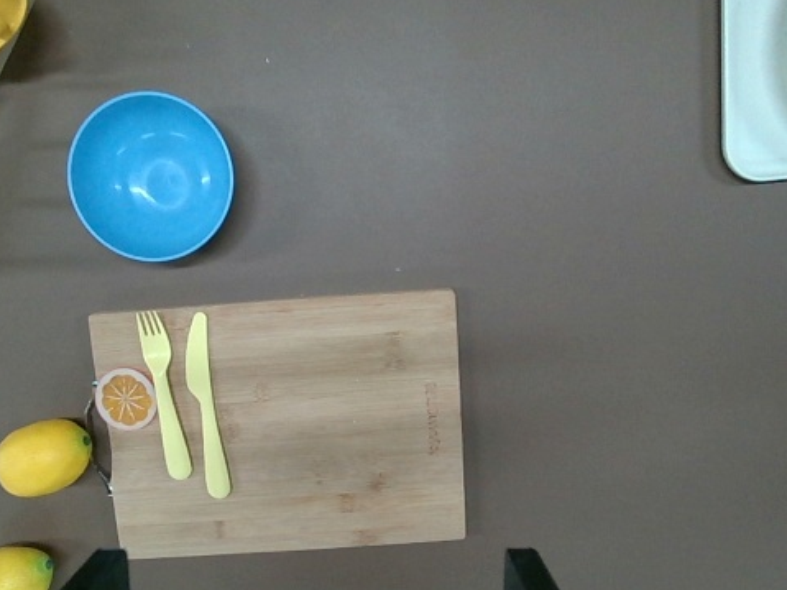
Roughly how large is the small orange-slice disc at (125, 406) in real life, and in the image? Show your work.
Actual size ≈ 5.6 cm
Edges: (125, 368), (125, 429)
Size in the image = 429 - 368 = 61 px
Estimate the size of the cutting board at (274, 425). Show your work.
Actual size ≈ 32.2 cm
Edges: (110, 435), (460, 414)
Size in the image = √((460 - 110)² + (435 - 414)²) = 351 px
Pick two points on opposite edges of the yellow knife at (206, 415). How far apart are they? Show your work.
Actual size ≈ 16.5 cm
Edges: (192, 321), (218, 497)
Size in the image = √((218 - 192)² + (497 - 321)²) = 178 px
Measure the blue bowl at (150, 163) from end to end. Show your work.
Actual size ≈ 13.6 cm
Edges: (150, 92), (150, 260)
Size in the image = 260 - 92 = 168 px
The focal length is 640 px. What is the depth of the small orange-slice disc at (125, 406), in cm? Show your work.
Depth = focal length · actual size / size in the image = 640 · 5.6 / 61 = 58.8 cm
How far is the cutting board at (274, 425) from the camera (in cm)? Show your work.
Depth = focal length · actual size / size in the image = 640 · 32.2 / 351 = 58.7 cm
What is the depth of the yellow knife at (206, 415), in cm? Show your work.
Depth = focal length · actual size / size in the image = 640 · 16.5 / 178 = 59.3 cm
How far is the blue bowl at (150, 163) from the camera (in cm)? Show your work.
Depth = focal length · actual size / size in the image = 640 · 13.6 / 168 = 51.8 cm
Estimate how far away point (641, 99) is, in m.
0.555
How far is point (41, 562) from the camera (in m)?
0.590
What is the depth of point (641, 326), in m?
0.583
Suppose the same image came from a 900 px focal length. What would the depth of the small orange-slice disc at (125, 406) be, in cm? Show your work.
Depth = focal length · actual size / size in the image = 900 · 5.6 / 61 = 82.6 cm
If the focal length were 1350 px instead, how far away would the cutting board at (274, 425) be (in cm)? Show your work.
Depth = focal length · actual size / size in the image = 1350 · 32.2 / 351 = 123.8 cm
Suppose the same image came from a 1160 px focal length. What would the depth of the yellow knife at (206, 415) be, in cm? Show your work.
Depth = focal length · actual size / size in the image = 1160 · 16.5 / 178 = 107.5 cm
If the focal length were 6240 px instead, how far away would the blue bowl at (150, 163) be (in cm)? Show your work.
Depth = focal length · actual size / size in the image = 6240 · 13.6 / 168 = 505.1 cm
